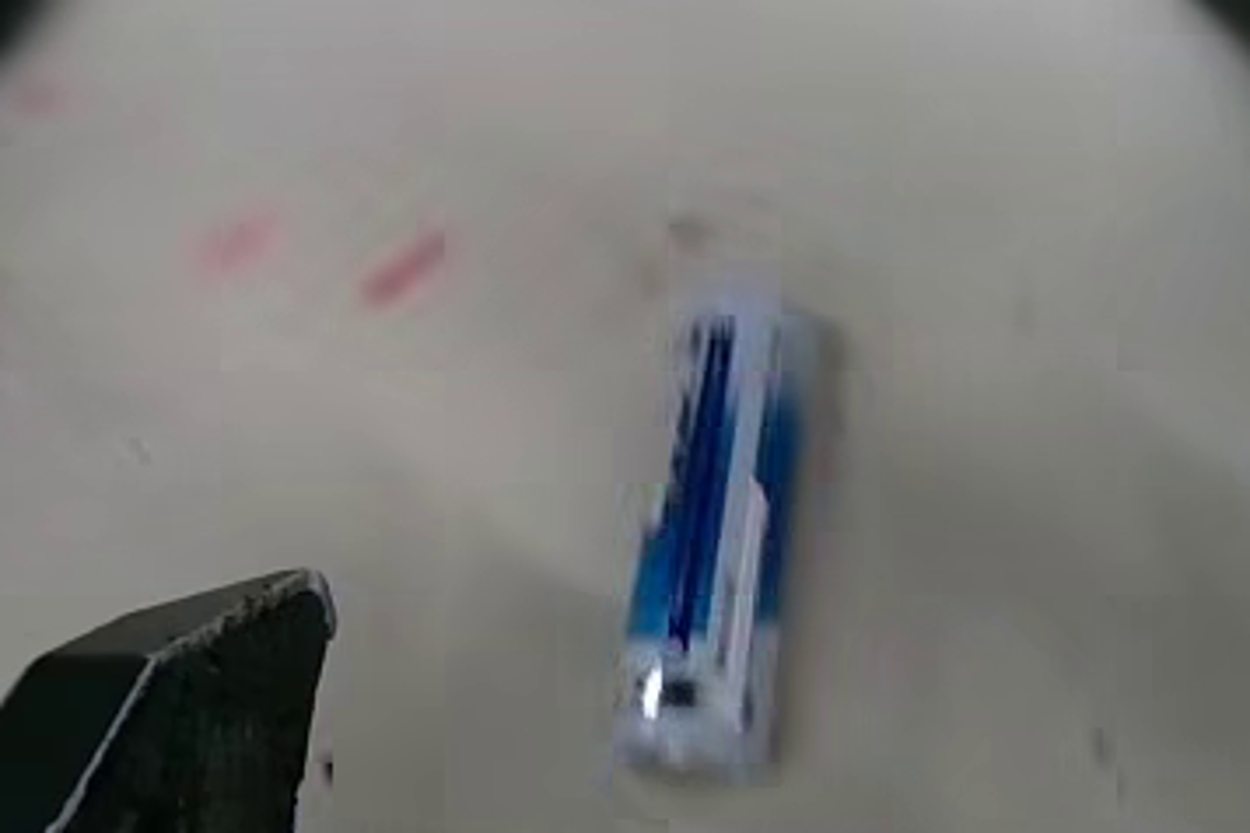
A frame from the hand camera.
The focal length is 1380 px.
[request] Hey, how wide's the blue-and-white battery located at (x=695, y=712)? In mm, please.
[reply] 13 mm
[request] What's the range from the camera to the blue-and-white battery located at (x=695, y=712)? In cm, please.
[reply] 12.3 cm
